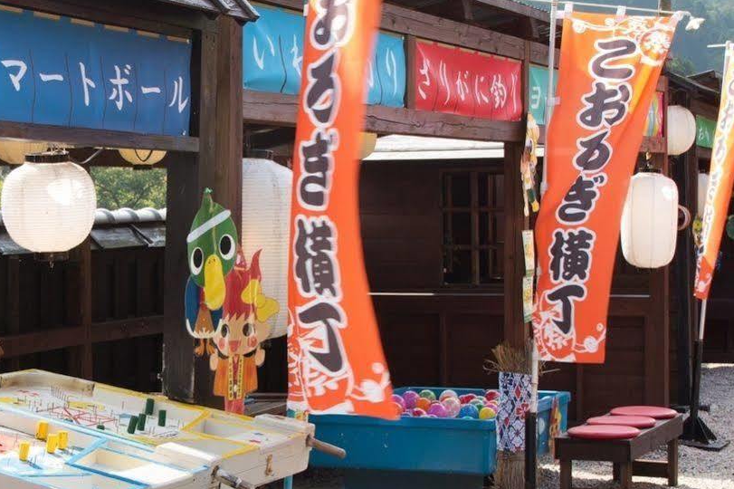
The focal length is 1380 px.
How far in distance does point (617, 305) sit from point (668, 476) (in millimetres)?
3080

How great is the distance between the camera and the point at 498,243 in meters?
14.4

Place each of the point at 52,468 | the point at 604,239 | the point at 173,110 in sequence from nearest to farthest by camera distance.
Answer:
1. the point at 52,468
2. the point at 173,110
3. the point at 604,239

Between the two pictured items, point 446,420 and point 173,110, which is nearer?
point 173,110

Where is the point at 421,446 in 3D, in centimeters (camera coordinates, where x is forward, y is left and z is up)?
(1117, -42, -162)

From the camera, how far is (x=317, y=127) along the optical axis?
6.34 m

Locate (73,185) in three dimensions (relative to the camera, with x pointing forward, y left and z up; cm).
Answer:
(729, 157, 32)

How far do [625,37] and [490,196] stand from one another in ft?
14.5

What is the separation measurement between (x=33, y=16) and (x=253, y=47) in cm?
229

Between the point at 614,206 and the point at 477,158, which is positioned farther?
the point at 477,158

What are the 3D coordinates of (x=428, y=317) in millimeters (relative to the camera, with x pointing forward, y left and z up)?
(14224, -610, -741)

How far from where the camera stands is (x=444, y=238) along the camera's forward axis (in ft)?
47.7

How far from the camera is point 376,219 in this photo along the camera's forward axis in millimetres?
14644

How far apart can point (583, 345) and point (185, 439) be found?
4034 millimetres

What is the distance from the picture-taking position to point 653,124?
14857 millimetres

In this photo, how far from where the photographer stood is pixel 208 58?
691 cm

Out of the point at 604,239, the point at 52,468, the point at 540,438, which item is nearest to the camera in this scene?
the point at 52,468

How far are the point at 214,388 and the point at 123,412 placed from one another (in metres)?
0.48

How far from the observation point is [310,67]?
640 centimetres

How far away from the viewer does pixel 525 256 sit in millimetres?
10205

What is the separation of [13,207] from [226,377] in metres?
1.49

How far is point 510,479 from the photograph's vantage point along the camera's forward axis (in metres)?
10.3

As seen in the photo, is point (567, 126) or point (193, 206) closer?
point (193, 206)
